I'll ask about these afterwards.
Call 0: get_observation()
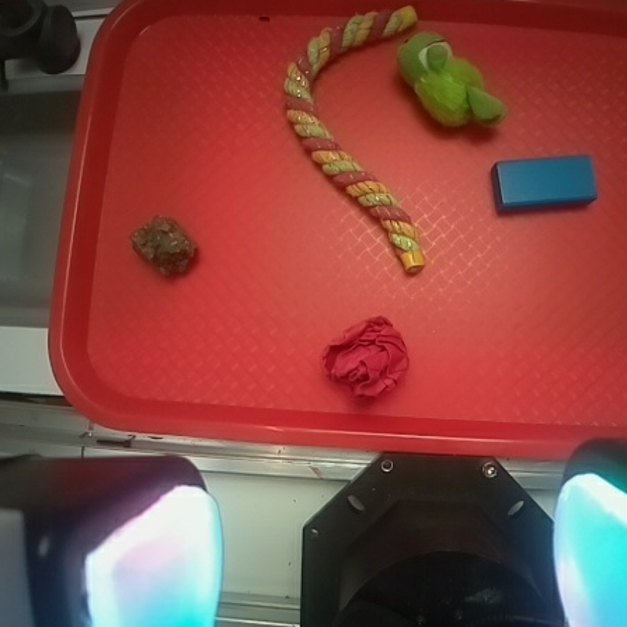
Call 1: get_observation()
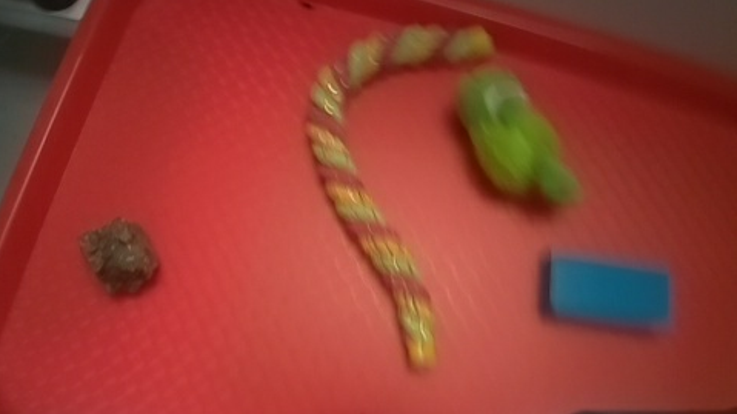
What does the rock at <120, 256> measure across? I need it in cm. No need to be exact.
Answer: 3 centimeters
